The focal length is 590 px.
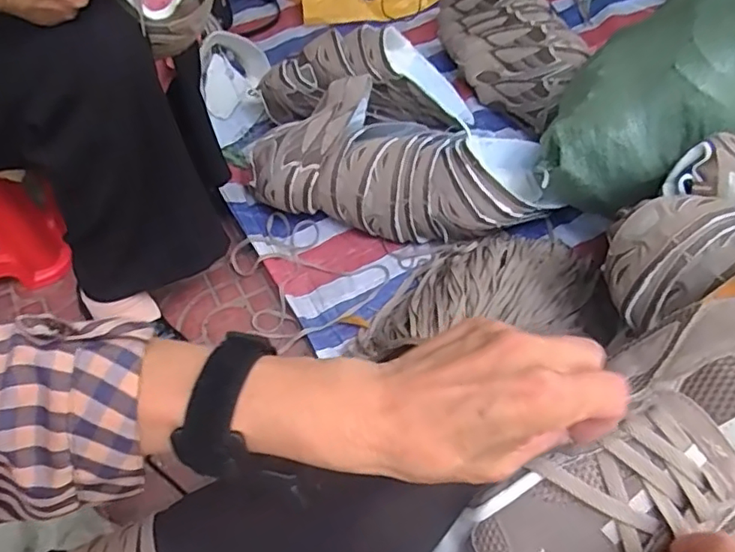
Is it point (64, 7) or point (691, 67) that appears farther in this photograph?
point (691, 67)

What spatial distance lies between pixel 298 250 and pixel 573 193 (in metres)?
0.465

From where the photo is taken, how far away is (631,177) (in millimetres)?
897

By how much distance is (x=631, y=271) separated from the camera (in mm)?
680

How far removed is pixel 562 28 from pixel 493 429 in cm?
113.9

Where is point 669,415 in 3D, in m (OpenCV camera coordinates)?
(0.152, 0.070, 0.296)

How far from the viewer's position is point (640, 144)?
883mm

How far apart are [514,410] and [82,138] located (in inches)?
23.62

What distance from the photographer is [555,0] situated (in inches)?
62.46

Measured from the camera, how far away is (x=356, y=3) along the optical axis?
5.016 ft

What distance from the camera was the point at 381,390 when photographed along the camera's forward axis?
0.258 metres

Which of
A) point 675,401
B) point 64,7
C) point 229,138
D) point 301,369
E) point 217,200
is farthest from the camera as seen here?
point 229,138

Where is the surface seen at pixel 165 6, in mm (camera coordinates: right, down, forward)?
(-229, -306, 669)

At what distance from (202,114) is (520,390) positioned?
804 millimetres

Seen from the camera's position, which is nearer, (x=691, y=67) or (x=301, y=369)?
(x=301, y=369)

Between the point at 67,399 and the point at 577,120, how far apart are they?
0.870 metres

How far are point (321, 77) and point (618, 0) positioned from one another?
0.909 meters

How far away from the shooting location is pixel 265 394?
25.4 cm

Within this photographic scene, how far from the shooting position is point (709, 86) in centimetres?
84.0

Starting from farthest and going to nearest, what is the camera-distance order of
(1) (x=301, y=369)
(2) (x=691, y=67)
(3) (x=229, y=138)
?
(3) (x=229, y=138) → (2) (x=691, y=67) → (1) (x=301, y=369)

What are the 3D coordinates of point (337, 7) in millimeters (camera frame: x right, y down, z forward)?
(-78, -691, 1516)

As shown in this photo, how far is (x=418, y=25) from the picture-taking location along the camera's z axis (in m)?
1.494

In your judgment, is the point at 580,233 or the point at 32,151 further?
the point at 580,233
